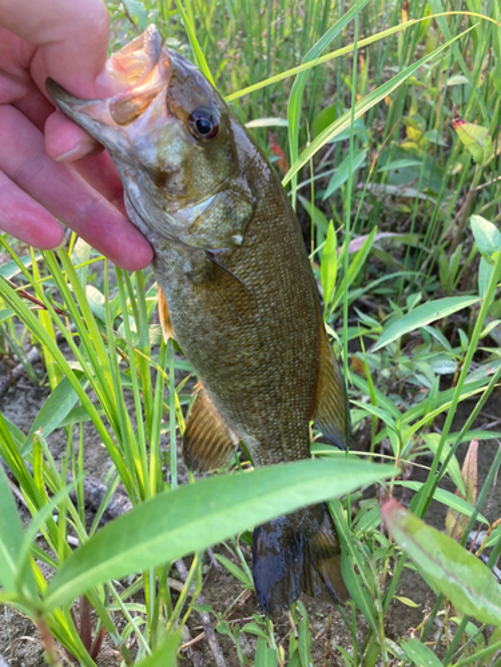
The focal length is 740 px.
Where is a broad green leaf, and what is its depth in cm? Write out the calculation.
Location: (201, 519)
Opposite edges: (48, 586), (388, 466)
Size in the image = √((388 - 48)² + (586 - 466)²) = 361 px
True size ≈ 11.5 cm
Distance from the camera = focal length × true size / size in the image = 740 × 11.5 / 361 = 23.6 cm
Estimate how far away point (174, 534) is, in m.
0.235
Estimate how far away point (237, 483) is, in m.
0.237
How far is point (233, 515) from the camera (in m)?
0.234
